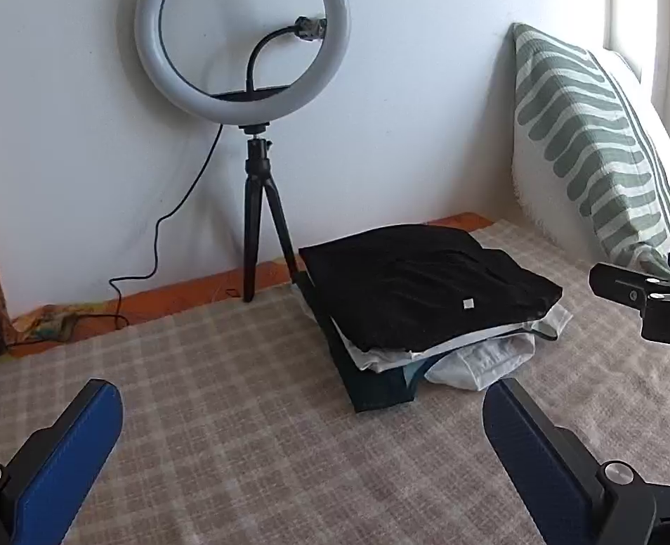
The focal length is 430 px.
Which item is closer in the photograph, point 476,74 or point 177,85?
point 177,85

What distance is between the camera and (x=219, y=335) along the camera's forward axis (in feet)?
1.604

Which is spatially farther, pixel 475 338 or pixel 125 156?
pixel 125 156

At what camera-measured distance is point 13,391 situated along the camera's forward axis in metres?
0.370

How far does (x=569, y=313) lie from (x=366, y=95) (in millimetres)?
432

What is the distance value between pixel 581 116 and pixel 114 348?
847mm

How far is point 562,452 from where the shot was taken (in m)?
0.074

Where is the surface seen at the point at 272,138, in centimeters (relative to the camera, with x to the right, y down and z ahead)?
(-8.6, -18.6, 57.8)

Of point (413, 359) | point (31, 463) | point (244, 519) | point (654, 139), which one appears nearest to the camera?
point (31, 463)

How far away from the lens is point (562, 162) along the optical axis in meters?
0.719

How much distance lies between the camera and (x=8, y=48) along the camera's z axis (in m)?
0.332

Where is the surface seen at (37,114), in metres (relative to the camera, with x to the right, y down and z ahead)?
(-0.344, -0.182, 0.389)

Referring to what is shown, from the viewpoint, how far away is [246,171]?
0.517 m

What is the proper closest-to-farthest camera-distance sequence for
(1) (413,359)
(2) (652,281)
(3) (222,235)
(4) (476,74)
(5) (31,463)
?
(5) (31,463)
(2) (652,281)
(1) (413,359)
(3) (222,235)
(4) (476,74)

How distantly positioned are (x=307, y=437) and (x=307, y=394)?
54 millimetres

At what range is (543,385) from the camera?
1.346ft

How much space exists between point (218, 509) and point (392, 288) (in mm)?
271

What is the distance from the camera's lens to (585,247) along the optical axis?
71.9 centimetres

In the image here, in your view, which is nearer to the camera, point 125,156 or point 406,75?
point 125,156

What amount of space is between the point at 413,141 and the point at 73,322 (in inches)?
23.74

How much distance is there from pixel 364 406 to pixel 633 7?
1306 millimetres

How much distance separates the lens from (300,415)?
15.24 inches

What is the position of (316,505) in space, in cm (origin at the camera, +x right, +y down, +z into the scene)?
(-1.2, 18.3, 30.4)
